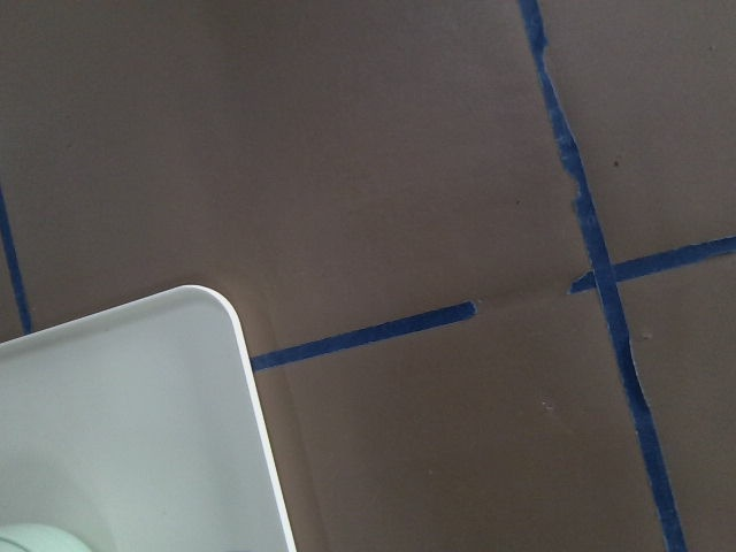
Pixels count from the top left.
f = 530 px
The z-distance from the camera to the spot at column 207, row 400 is 14.1in.
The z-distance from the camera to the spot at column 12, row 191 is 15.9in.
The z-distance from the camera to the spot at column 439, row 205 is 12.5in.
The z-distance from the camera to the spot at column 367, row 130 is 13.0in.
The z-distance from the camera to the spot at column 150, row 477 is 14.6in.
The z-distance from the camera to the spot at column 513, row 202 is 12.1in.
